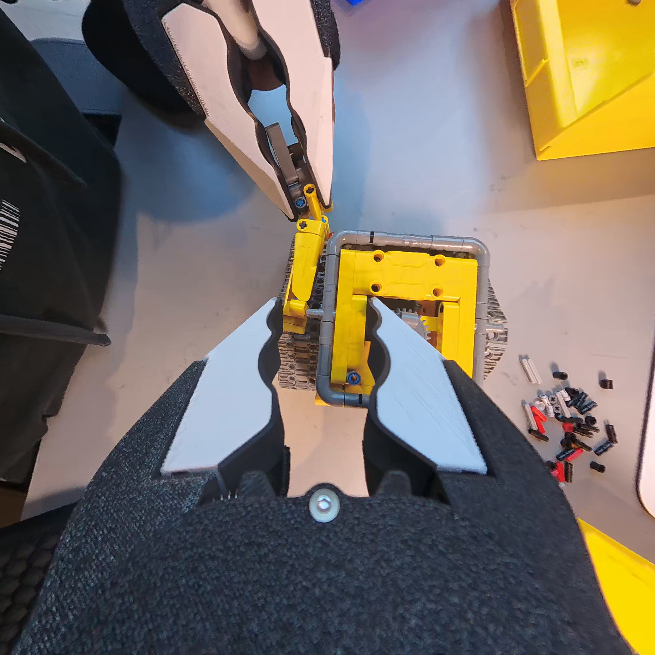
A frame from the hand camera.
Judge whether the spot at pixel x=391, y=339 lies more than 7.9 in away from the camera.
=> No
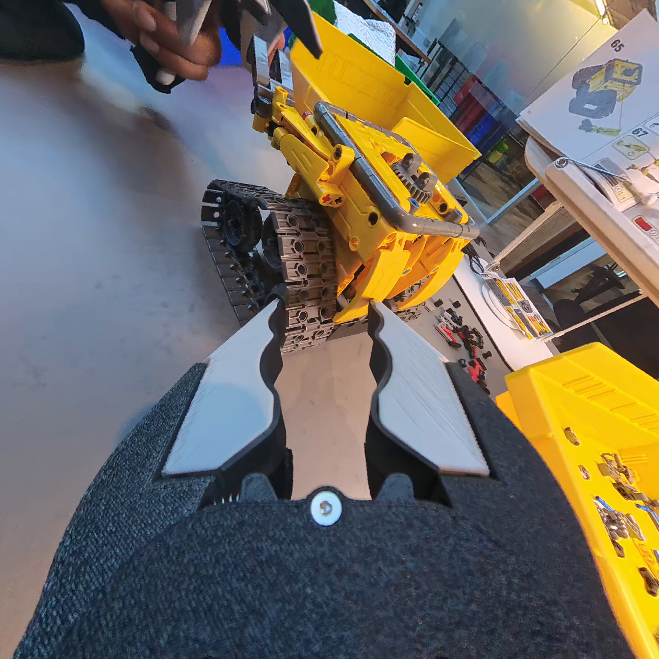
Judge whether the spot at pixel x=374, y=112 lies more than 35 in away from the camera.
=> No
